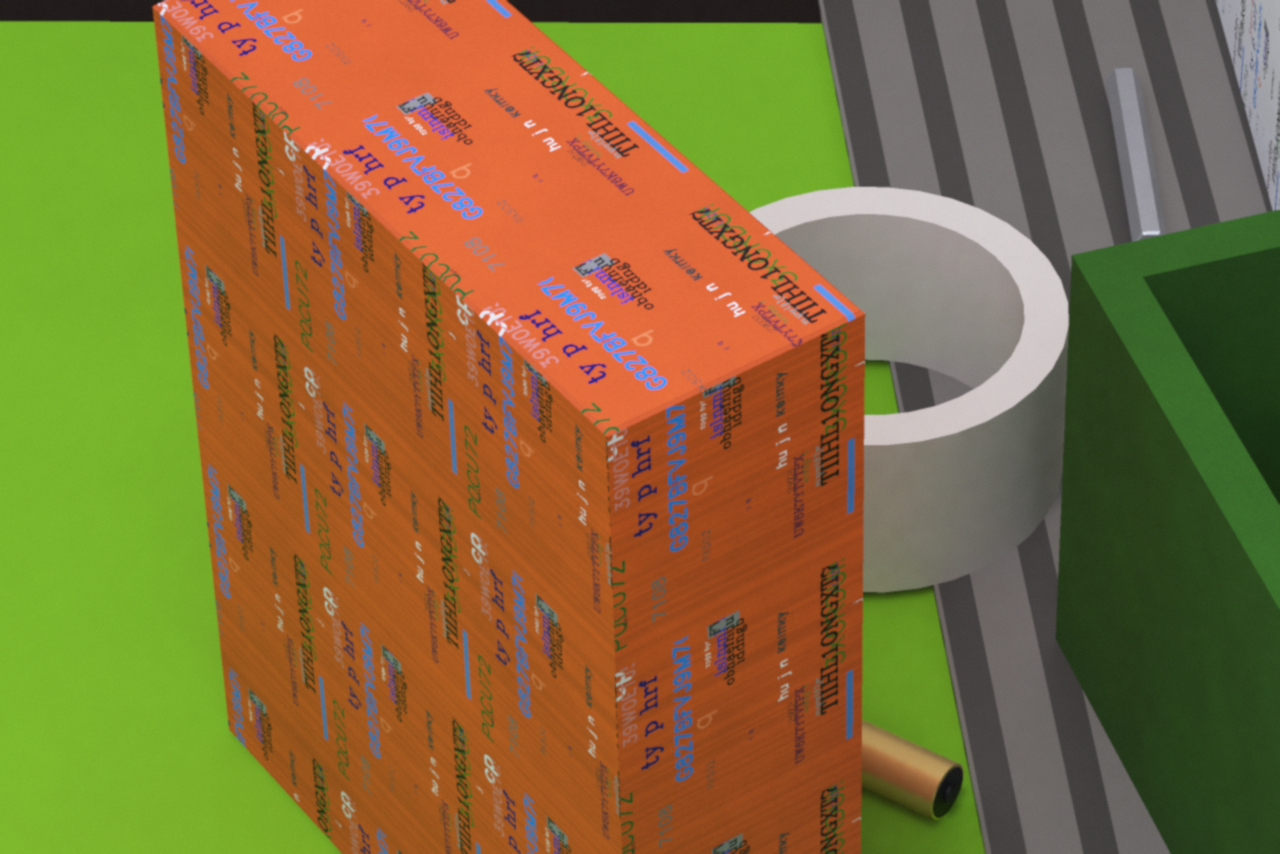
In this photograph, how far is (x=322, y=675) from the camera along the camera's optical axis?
1168 mm

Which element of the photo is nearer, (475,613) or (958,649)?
(475,613)

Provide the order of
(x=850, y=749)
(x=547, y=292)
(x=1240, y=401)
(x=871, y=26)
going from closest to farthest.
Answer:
(x=547, y=292), (x=850, y=749), (x=1240, y=401), (x=871, y=26)

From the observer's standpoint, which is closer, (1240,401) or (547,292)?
(547,292)

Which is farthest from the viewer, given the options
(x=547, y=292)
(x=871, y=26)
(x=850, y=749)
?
(x=871, y=26)

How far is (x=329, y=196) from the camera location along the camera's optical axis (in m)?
1.055

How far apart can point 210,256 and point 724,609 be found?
15.6cm

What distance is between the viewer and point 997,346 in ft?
4.264

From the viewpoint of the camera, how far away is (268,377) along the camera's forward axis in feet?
3.685

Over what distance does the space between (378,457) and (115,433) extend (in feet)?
0.794

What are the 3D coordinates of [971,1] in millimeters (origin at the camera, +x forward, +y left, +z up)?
(1441, -92, 118)

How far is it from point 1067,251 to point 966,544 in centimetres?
12.7

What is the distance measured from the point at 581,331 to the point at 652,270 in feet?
0.075

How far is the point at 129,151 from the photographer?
1.404 metres

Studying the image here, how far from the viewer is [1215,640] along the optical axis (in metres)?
1.129

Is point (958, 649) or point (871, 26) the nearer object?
point (958, 649)

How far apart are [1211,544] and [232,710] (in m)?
0.249

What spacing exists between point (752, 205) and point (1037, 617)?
176mm

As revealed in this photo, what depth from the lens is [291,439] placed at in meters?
1.126

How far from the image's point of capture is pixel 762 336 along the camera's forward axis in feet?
3.307

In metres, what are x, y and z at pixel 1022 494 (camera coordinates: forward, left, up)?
(1.265, -0.093, -0.016)

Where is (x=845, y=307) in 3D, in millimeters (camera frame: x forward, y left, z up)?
(1014, -40, 23)

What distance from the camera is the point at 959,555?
4.139 ft
